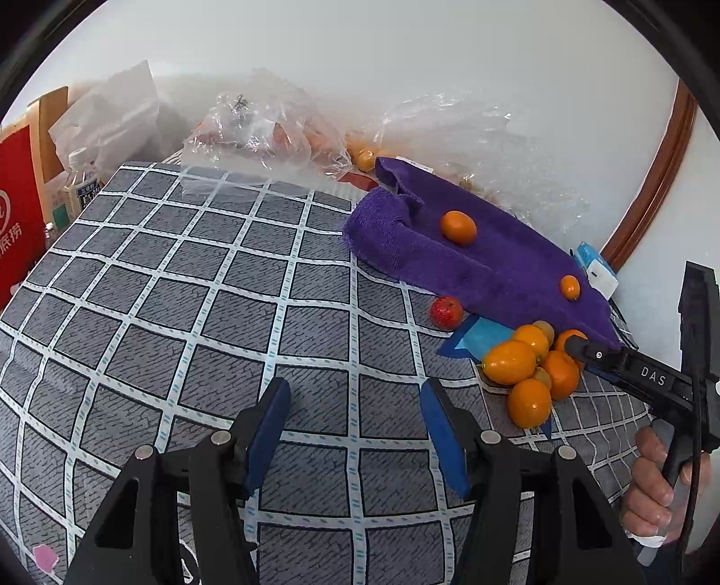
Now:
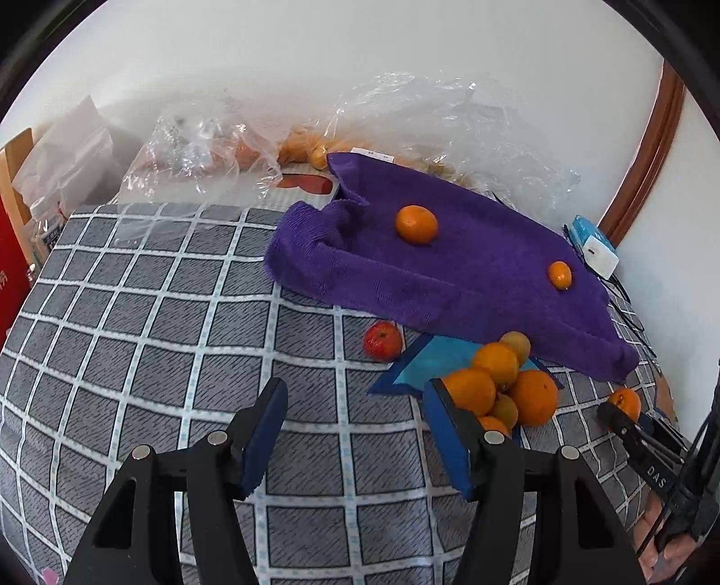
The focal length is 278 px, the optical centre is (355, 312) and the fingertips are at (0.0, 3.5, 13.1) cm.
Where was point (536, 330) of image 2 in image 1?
[557, 324]
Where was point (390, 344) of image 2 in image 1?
[456, 314]
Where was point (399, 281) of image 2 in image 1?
[460, 265]
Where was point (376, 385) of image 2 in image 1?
[442, 348]
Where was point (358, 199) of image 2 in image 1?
[415, 197]
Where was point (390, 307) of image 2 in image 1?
[449, 287]
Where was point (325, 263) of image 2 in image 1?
[403, 240]
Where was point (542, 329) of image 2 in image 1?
[562, 325]
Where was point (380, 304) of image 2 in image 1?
[441, 283]
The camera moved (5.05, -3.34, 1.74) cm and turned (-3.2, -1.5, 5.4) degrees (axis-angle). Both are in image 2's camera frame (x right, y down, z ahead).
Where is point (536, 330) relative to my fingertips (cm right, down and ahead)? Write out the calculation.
Match in image 1: (557, 324)
Lens distortion: too large to triangulate
Depth by eye ≈ 17.9 cm
Right of the camera ≈ 13.8 cm
Down from the camera ≈ 1.4 cm
Offset = (right, down, depth) - fingertips = (13.8, 1.4, 17.9) - (0.0, 3.5, 13.1) = (13.8, -2.1, 4.8) cm
If I closed now, would that point be between the fingertips? no
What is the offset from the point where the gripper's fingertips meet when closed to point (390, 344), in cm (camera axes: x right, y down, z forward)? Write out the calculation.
Match in image 1: (456, 314)
Lens distortion: small
Corrected for the turn = (456, 314) rotated by (3.2, 1.5, -5.4) degrees = (464, 288)
Shift in x = 464 - 390 = 74 px
Pixels from centre = 464 - 355 = 109 px
Depth = (focal length · move right - pixels from centre · move ahead) / shift = (278 · 5.05 - 109 · 1.74) / 74 = (1403.9 - 189.66) / 74 = 1214.24 / 74 = 16.4 cm
Right of the camera = (x - centre x) · depth / focal length = (390 - 355) · 16.4 / 278 = 2.1 cm
Down from the camera = (y - centre y) · depth / focal length = (344 - 312) · 16.4 / 278 = 1.9 cm
Offset = (right, down, depth) - fingertips = (2.1, 1.9, 16.4) - (0.0, 3.5, 13.1) = (2.1, -1.6, 3.3) cm
If I closed now, would that point be between the fingertips? no
